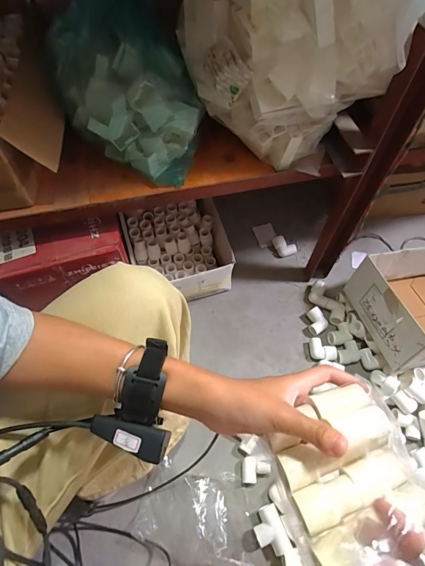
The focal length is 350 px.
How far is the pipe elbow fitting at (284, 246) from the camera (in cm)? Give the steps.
Edge pixels: (278, 235), (290, 256)
Physical size ≈ 6.2 cm
Size in the image = √((290 − 278)² + (256 − 235)²) = 24 px
Depth = focal length × physical size ÷ size in the image = 350 × 6.2 ÷ 24 = 90.4 cm
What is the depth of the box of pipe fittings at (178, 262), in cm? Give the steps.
Edge pixels: (130, 262), (227, 237)
Physical size ≈ 24.6 cm
Size in the image = √((227 − 130)² + (262 − 237)²) = 100 px
Depth = focal length × physical size ÷ size in the image = 350 × 24.6 ÷ 100 = 86.1 cm
